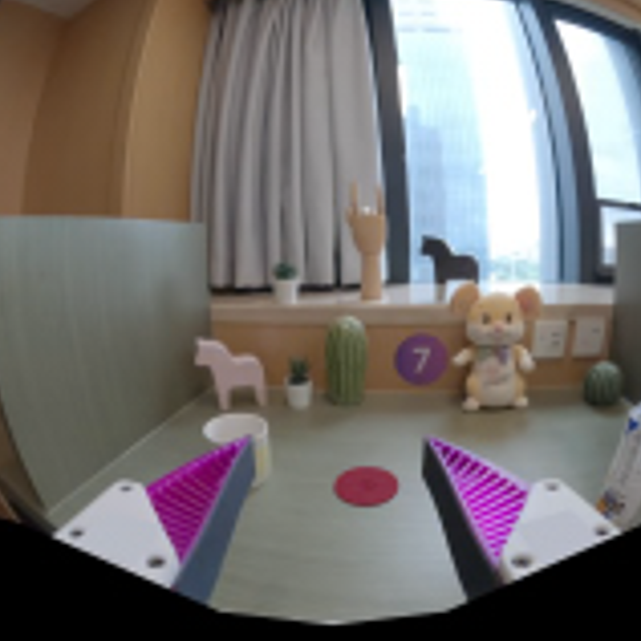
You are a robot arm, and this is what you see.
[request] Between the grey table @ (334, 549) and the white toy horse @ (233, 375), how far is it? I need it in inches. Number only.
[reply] 17.8
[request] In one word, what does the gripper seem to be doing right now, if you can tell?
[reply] Unclear
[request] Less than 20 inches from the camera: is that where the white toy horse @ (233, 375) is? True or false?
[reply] false
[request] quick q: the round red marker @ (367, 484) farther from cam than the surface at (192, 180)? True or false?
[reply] false
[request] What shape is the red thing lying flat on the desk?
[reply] It is a flat, round disc.
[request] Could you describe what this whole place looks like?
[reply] A grey-green desk stands below a window with a light grey curtain, and two gripper fingers with magenta ribbing reach in from the bottom. On the desk are a pink horse figure, a white cup, a red disc, a plush mouse and some cactus decorations. A wooden hand, a dark horse figure and a small potted plant sit on the windowsill.
